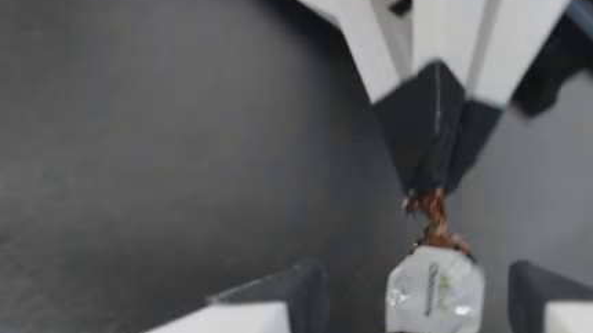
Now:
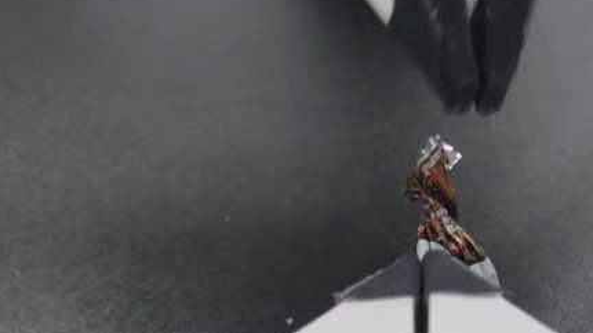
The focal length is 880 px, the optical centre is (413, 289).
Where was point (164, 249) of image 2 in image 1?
[164, 281]
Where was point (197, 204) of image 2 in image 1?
[198, 246]
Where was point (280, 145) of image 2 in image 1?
[277, 206]
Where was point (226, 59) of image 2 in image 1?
[237, 125]
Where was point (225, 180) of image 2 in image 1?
[224, 229]
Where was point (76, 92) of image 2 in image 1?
[99, 133]
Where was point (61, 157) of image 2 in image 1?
[79, 187]
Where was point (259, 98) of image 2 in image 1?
[263, 162]
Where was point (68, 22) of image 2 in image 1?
[98, 70]
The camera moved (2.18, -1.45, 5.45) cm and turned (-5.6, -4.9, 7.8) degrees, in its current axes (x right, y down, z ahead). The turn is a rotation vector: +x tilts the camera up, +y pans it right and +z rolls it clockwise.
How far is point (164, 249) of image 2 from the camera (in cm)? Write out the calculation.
Same point in image 1: (164, 281)
Lens distortion: small
With the camera's turn undone = (164, 281) rotated by (5.6, 4.9, -7.8) degrees = (238, 224)
Shift in x = 238 - 164 = 74 px
Pixels from centre = 238 - 413 = -175 px
Depth = (focal length × move right - pixels from centre × move ahead) / shift = (880 × 2.18 - (-175) × 5.45) / 74 = (1918.4 - (-953.75)) / 74 = 2872.15 / 74 = 38.8 cm
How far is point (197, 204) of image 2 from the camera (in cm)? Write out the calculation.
Same point in image 1: (198, 246)
Lens distortion: small
With the camera's turn undone = (198, 246) rotated by (5.6, 4.9, -7.8) degrees = (265, 185)
Shift in x = 265 - 197 = 68 px
Pixels from centre = 265 - 413 = -148 px
Depth = (focal length × move right - pixels from centre × move ahead) / shift = (880 × 2.18 - (-148) × 5.45) / 68 = (1918.4 - (-806.6)) / 68 = 2725 / 68 = 40.1 cm
